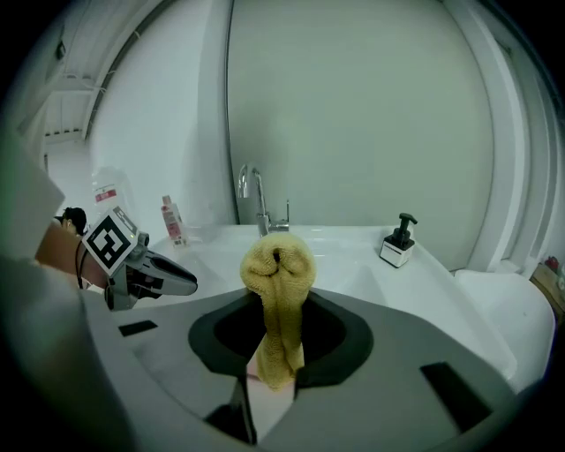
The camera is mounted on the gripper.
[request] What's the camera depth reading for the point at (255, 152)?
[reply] 0.554 m
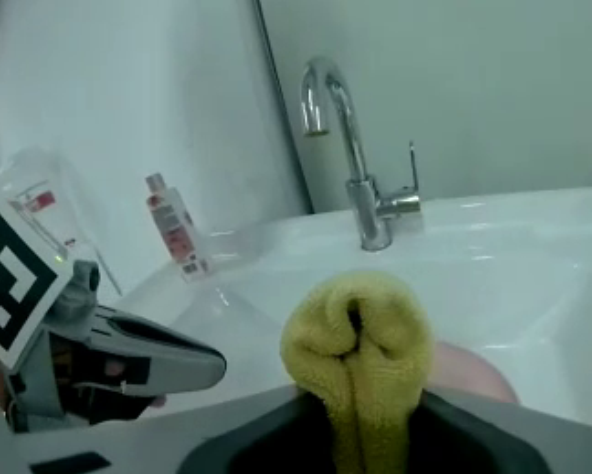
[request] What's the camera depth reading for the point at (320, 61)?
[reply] 0.251 m
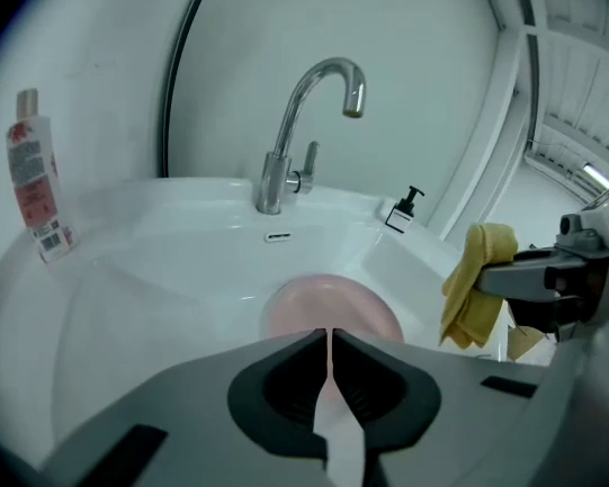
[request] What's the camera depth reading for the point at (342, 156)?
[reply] 0.558 m
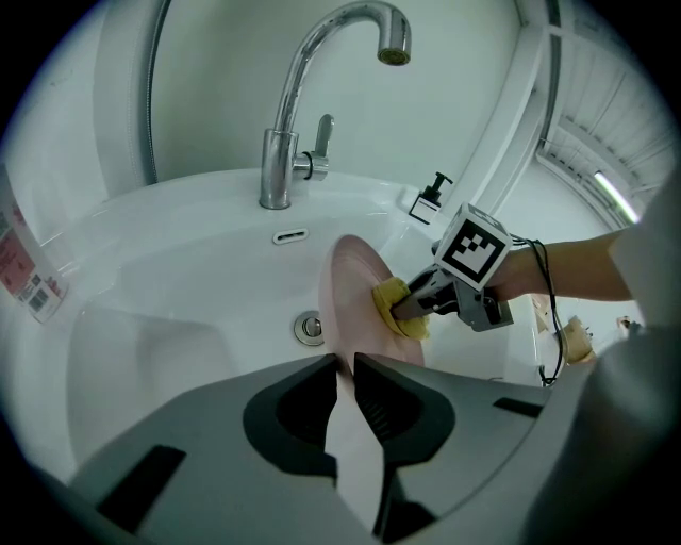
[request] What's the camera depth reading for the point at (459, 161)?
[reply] 0.769 m
